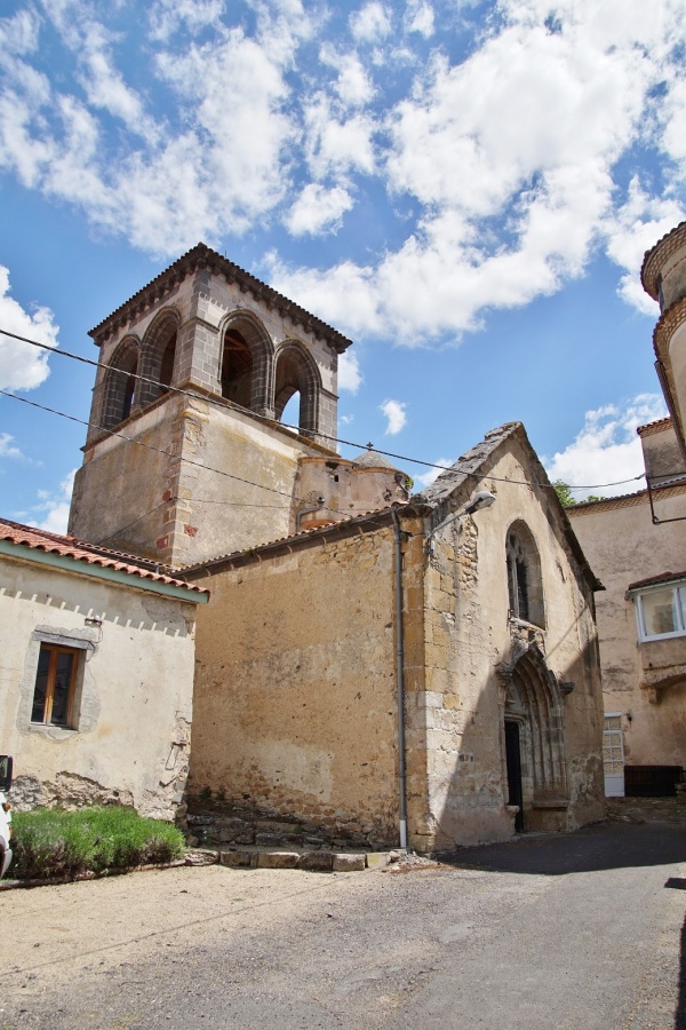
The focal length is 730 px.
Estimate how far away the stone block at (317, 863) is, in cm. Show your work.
Edges: (299, 860), (332, 863)
Real span ≈ 37.1 cm
Span in pixels = √((332 − 299)² + (863 − 860)²) = 33 px
Depth = focal length × real span ÷ span in pixels = 730 × 37.1 ÷ 33 = 820.7 cm
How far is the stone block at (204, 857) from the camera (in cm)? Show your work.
Edges: (184, 857), (219, 858)
Real span ≈ 37.6 cm
Span in pixels = √((219 − 184)² + (858 − 857)²) = 35 px
Depth = focal length × real span ÷ span in pixels = 730 × 37.6 ÷ 35 = 784.2 cm
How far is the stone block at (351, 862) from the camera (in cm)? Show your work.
Edges: (332, 862), (366, 862)
Real span ≈ 36.3 cm
Span in pixels = 366 − 332 = 34 px
Depth = focal length × real span ÷ span in pixels = 730 × 36.3 ÷ 34 = 779.4 cm
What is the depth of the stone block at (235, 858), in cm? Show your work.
Edges: (219, 858), (251, 859)
Real span ≈ 35.0 cm
Span in pixels = √((251 − 219)² + (859 − 858)²) = 32 px
Depth = focal length × real span ÷ span in pixels = 730 × 35.0 ÷ 32 = 798.4 cm
